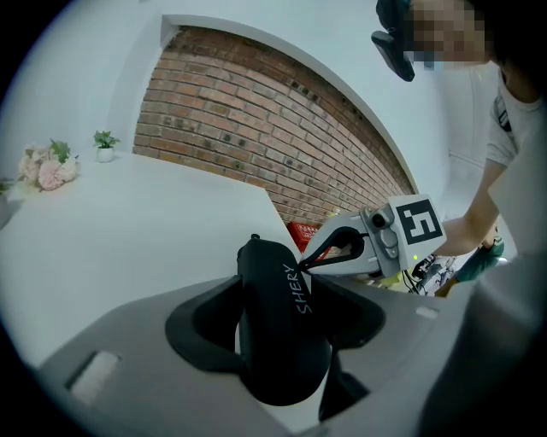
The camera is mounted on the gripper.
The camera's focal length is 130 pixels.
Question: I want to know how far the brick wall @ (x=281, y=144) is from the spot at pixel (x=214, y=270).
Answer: 695 mm.

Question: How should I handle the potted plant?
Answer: Hold it gently by its pot and keep it upright so the leaves aren't crushed.

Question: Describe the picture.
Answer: A fisheye view shows a gripper holding a black object near a white table with flowers and a small plant, with a brick wall behind and a person at the right.

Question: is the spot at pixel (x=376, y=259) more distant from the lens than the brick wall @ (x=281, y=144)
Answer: No.

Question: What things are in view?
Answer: There are pink and white flowers, a small potted plant, a white table, a brick wall, a black object with white lettering, gripper parts and a person.

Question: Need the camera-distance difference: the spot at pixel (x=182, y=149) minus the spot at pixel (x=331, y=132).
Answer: -169 mm.

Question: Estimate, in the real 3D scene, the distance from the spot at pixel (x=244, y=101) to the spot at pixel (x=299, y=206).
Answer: 708 mm.

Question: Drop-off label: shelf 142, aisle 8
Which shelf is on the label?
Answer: The label says shelf 142.

